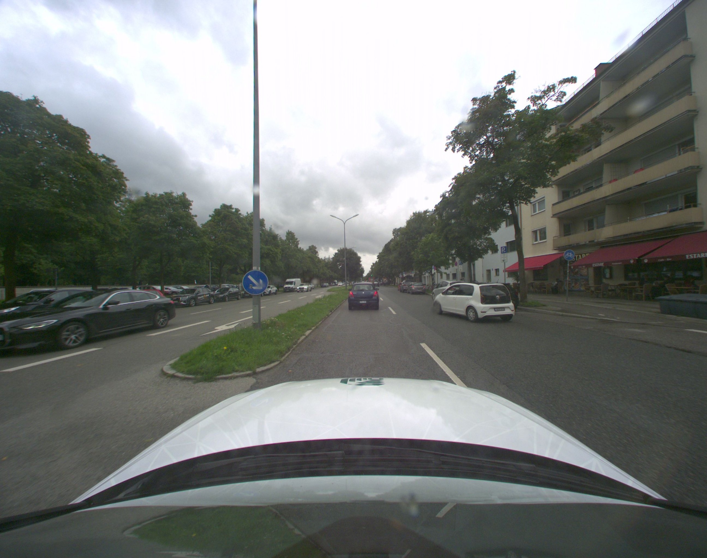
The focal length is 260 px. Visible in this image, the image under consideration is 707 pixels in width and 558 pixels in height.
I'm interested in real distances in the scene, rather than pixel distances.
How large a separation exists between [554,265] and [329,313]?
21.2 m

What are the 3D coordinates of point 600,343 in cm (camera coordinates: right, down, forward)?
(585, 157, 638)

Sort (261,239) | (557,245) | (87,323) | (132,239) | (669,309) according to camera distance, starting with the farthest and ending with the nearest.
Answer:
1. (261,239)
2. (557,245)
3. (132,239)
4. (669,309)
5. (87,323)

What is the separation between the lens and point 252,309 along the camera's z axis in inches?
623

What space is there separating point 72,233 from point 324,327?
655 inches

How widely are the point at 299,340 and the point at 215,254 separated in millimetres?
28619

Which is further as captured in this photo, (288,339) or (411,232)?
(411,232)

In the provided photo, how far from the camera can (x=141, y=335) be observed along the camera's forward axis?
8.32m

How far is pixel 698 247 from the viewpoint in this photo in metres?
11.6

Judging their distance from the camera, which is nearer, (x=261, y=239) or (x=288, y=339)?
(x=288, y=339)

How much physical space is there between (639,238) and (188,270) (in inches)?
3350

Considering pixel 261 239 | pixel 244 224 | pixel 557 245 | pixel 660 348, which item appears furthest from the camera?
pixel 261 239

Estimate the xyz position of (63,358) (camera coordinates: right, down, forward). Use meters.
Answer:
(-6.33, 1.71, 5.67)

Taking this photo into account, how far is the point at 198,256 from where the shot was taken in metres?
22.0

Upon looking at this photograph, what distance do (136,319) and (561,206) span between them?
1079 inches

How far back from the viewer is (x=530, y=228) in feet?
84.6

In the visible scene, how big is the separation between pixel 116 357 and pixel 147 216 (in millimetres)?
18153

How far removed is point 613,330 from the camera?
25.8 feet

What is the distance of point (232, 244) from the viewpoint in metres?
32.4

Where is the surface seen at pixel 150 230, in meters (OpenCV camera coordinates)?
(-15.54, -3.45, 19.80)

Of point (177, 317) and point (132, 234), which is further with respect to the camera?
point (132, 234)

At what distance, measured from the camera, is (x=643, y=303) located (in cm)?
1301

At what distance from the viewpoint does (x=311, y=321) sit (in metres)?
9.02
